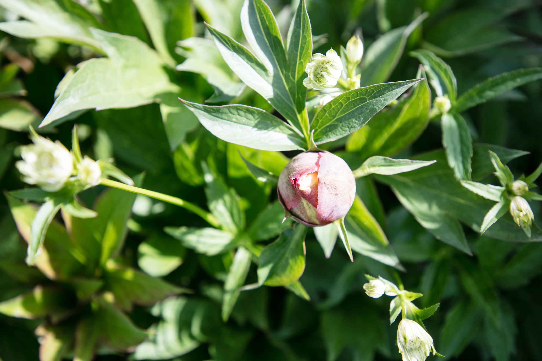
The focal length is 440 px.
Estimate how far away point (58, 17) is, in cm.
25.2
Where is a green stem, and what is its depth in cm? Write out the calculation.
Pixel: (163, 198)
Opposite edges: (102, 178), (219, 223)
Span in pixels = √((219 - 102)² + (223 - 178)²) = 125 px
Real span ≈ 5.5 cm
Depth = focal length × real span / span in pixels = 440 × 5.5 / 125 = 19.4 cm
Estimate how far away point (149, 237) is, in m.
0.271
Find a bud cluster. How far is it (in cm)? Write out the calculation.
Pixel: (55, 166)
Opposite edges: (20, 155), (100, 179)
Span in pixels = √((100 - 20)² + (179 - 155)²) = 84 px
Real span ≈ 3.1 cm
Depth = focal length × real span / span in pixels = 440 × 3.1 / 84 = 16.2 cm
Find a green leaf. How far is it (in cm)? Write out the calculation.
Pixel: (114, 78)
Opposite edges: (40, 125), (160, 59)
Span in pixels = √((160 - 40)² + (125 - 59)²) = 137 px
Real span ≈ 7.4 cm
Depth = focal length × real span / span in pixels = 440 × 7.4 / 137 = 23.8 cm
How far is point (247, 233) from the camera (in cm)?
23.5
